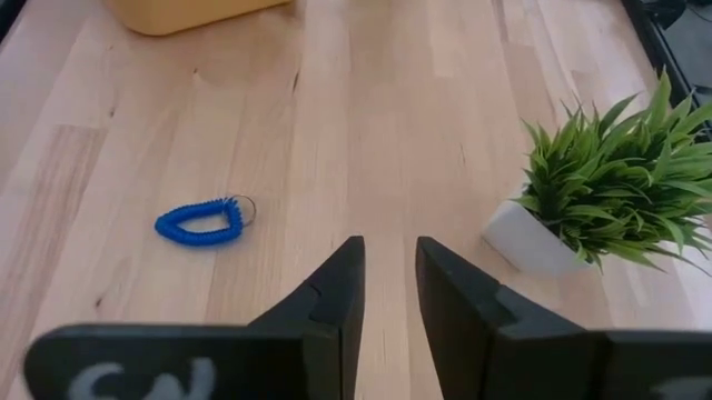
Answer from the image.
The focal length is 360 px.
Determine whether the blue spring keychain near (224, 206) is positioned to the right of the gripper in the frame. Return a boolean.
false
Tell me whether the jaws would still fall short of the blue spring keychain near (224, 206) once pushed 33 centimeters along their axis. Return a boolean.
false
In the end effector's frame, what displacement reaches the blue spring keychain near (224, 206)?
10.6 centimeters left, 4.1 centimeters down, 14.8 centimeters forward
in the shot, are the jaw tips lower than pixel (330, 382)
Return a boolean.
false
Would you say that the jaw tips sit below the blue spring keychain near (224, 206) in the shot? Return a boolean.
true
